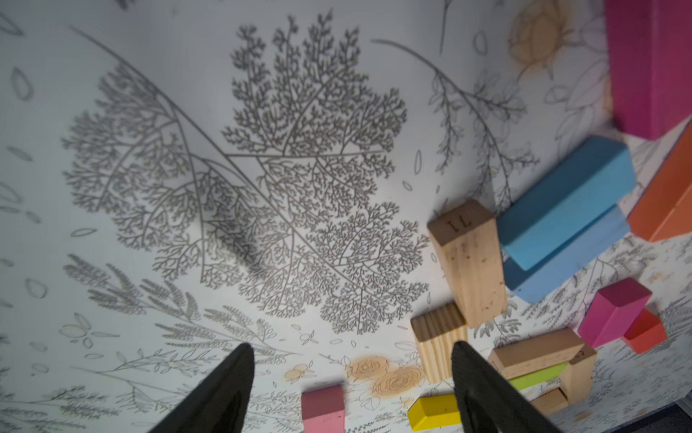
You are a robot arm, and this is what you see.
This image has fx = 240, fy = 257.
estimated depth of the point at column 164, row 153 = 7.3cm.
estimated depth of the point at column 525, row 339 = 20.3cm.
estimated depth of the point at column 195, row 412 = 6.2cm.
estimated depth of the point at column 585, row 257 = 12.7cm.
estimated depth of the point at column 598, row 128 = 10.1cm.
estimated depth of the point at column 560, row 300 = 17.9cm.
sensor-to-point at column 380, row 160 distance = 9.0cm.
